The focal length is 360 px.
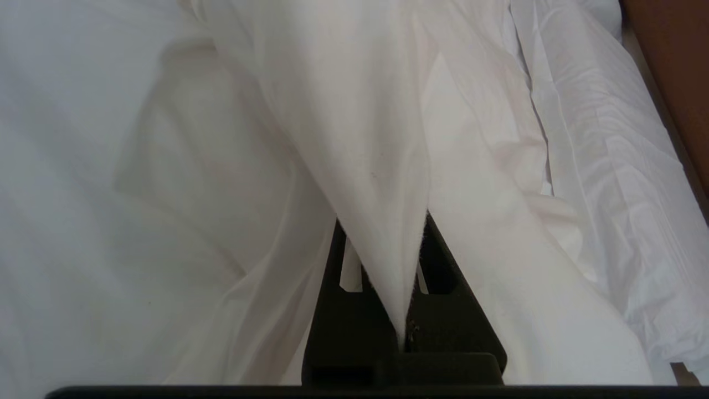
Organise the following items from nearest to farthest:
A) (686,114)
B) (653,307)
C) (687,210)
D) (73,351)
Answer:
(73,351)
(653,307)
(687,210)
(686,114)

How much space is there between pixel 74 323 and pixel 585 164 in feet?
2.17

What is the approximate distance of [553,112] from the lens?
0.64 metres

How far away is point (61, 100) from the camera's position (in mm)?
212

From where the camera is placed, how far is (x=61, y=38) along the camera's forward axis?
8.85 inches

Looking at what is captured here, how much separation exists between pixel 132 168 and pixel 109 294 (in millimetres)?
71

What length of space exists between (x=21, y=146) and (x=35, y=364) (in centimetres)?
11.3

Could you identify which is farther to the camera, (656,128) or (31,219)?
(656,128)

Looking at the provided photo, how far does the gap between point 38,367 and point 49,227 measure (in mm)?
68

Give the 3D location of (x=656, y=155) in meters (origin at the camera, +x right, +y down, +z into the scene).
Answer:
(0.560, -0.082, 0.661)

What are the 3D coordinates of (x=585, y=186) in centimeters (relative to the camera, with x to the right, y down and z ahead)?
(36.4, -2.2, 56.5)

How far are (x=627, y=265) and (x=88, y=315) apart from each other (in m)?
0.61

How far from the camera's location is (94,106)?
0.713 feet

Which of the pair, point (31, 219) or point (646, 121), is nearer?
point (31, 219)

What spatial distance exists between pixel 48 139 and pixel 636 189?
2.263 feet

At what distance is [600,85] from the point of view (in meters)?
0.63

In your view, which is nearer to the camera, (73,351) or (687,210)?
(73,351)

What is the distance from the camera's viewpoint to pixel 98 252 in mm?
195

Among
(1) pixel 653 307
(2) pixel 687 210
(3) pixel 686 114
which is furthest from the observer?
(3) pixel 686 114

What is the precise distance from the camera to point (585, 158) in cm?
58.1

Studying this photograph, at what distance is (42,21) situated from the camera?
8.76 inches

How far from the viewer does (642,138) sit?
654mm

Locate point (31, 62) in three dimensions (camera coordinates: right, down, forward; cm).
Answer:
(-19.1, -8.1, 21.1)
